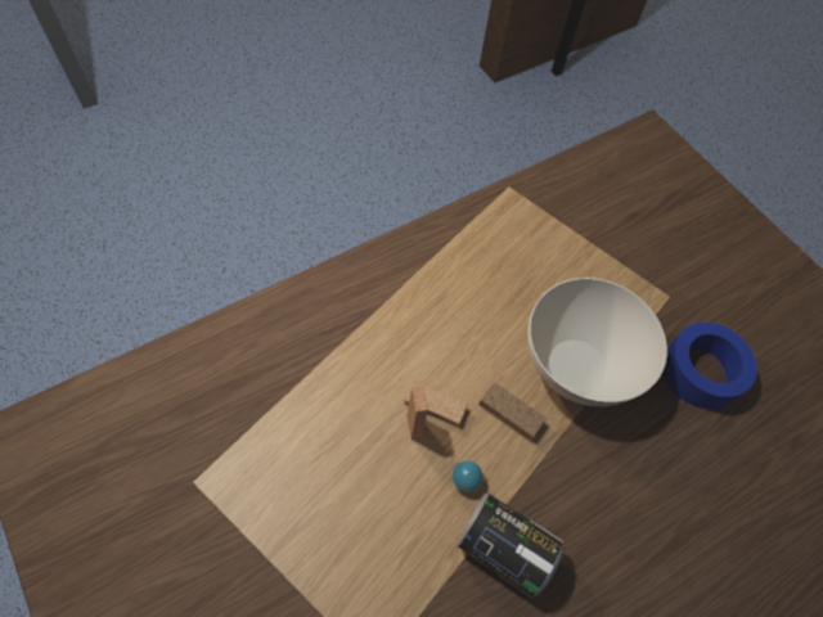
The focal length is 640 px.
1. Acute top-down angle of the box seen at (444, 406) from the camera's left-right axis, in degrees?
24
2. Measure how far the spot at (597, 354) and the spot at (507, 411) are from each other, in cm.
18
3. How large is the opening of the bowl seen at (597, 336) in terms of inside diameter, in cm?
18
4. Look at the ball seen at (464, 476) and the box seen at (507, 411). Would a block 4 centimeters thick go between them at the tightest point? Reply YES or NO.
YES
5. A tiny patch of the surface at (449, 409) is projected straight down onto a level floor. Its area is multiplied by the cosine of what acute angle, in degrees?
1
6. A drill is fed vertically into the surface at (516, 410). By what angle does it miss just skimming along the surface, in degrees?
90
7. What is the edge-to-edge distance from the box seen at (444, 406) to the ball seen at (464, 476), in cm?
5
